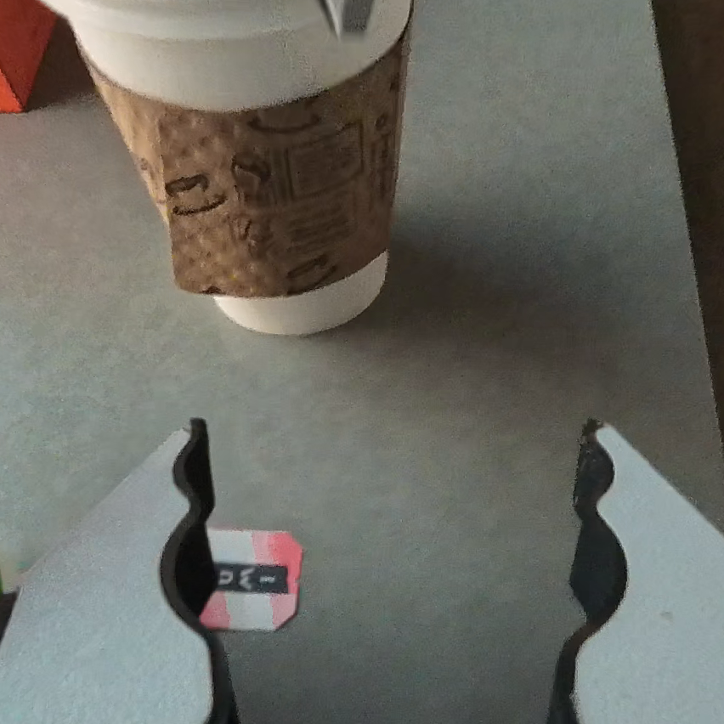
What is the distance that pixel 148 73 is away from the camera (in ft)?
0.525

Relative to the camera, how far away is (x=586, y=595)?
0.100 meters

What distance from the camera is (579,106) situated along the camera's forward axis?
0.303 meters

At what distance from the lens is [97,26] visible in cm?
15.6

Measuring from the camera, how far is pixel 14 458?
0.694 feet

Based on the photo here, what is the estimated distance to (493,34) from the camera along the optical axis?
0.336 m
